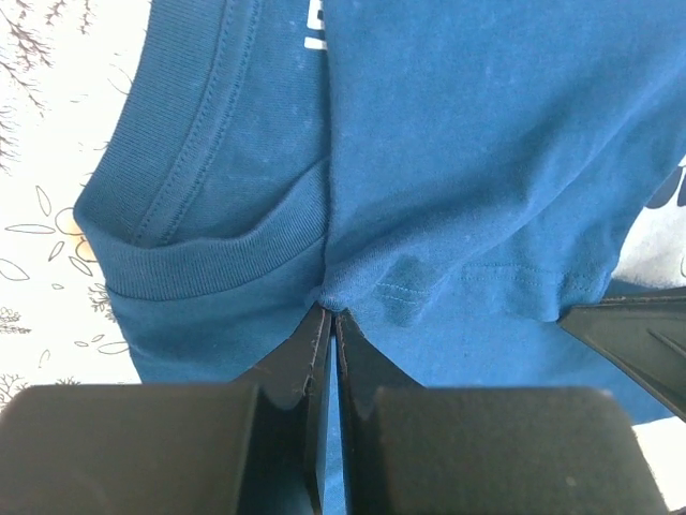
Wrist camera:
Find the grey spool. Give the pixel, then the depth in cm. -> No grey spool in this image.
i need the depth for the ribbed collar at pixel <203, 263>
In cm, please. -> 12.7 centimetres.
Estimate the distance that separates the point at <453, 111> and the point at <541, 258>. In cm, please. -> 8.5 centimetres.
